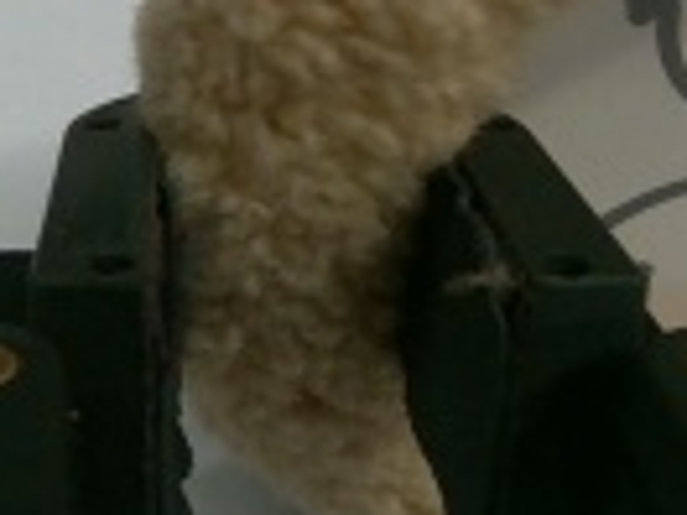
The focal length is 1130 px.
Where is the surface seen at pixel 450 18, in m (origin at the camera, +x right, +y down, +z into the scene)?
(0.008, -0.018, 0.086)

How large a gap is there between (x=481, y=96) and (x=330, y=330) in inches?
0.95

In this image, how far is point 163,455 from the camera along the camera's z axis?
0.278 feet

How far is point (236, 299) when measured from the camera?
9.7 centimetres

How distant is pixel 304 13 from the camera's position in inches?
3.40

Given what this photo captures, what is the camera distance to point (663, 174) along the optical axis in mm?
118

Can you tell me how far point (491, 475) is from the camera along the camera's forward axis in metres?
0.083

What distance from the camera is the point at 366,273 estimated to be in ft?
0.322

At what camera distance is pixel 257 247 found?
95 millimetres

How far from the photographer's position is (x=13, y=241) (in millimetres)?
162

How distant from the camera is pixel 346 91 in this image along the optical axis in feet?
0.294

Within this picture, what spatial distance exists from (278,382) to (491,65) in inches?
1.32

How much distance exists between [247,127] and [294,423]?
2.9 centimetres

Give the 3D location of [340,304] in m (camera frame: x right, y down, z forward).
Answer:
(-0.001, 0.004, 0.099)

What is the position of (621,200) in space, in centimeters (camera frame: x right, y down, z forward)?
(2.8, -0.6, 12.2)

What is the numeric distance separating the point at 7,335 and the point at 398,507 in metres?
0.050

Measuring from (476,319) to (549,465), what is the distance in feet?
0.036

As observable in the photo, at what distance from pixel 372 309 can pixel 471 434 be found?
1.8 centimetres
